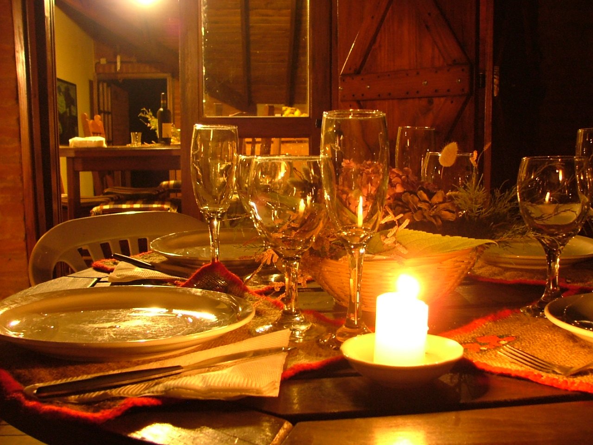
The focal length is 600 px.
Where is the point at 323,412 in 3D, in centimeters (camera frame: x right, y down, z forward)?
(2, 15, 49)

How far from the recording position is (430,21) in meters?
3.09

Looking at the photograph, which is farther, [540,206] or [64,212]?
[64,212]

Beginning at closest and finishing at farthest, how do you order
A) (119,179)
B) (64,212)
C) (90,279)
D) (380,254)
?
(380,254) → (90,279) → (64,212) → (119,179)

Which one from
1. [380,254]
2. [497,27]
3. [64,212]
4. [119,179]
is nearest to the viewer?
[380,254]

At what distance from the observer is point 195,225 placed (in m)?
1.72

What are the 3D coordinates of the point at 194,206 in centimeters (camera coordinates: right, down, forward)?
(-58, -9, 339)

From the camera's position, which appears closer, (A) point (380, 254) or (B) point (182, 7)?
(A) point (380, 254)

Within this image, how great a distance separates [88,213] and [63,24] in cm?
466

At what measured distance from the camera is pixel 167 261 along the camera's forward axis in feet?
3.70

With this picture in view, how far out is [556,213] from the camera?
778 mm

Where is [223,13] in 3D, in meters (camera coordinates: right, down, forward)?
(-0.39, -1.12, 3.23)

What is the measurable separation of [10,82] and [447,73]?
84.7 inches

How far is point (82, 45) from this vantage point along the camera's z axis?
8.53 meters

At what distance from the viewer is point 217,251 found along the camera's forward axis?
3.11 ft

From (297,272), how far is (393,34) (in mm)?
2726

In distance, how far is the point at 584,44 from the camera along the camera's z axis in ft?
14.5

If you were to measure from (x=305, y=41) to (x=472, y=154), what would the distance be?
8.22 feet

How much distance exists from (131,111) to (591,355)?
10701 mm

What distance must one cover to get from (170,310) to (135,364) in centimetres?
16

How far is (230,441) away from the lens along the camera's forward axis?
17.3 inches

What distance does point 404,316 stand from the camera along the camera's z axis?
539 millimetres

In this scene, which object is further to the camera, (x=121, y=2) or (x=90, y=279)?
(x=121, y=2)
